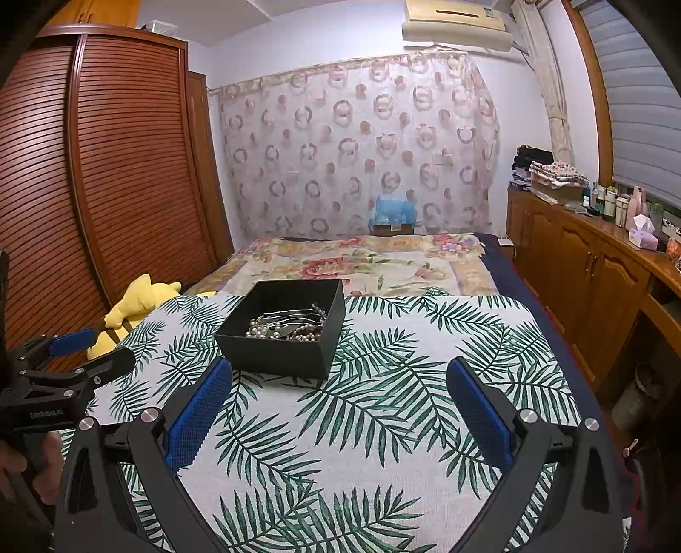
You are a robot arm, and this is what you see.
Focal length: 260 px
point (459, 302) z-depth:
36.2 cm
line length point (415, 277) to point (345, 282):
29.0 cm
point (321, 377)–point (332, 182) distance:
198.4 cm
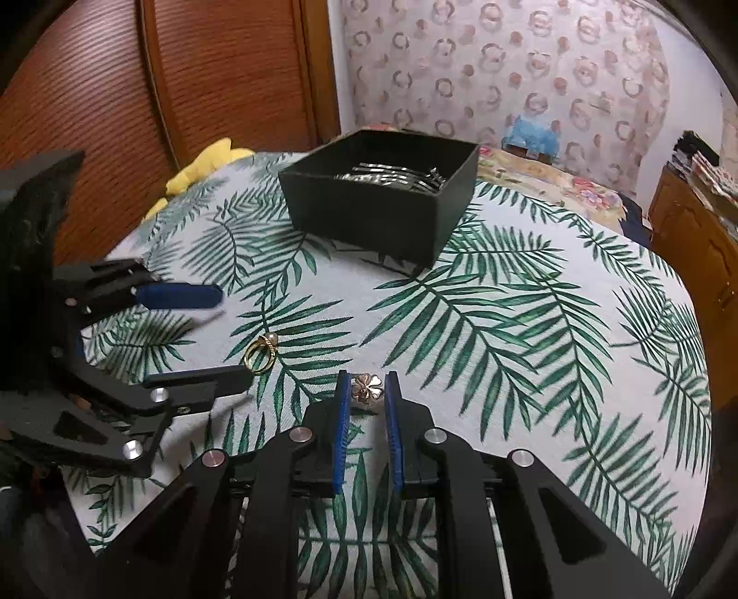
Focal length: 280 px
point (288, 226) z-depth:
24.5 cm
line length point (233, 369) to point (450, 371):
10.9 cm
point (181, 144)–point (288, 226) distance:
85.0 cm
